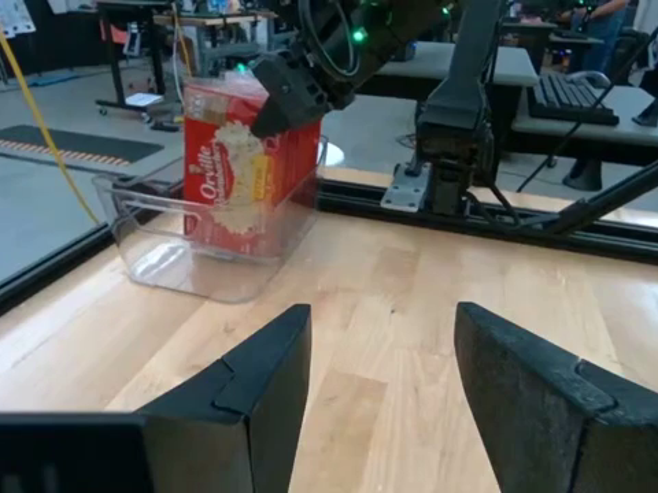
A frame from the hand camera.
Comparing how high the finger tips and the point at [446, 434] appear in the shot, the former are higher.
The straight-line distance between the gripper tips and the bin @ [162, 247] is 405 millimeters.
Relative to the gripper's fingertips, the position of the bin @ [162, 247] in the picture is higher.
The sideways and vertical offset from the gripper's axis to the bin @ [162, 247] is 200 millimeters left and 99 millimeters down.
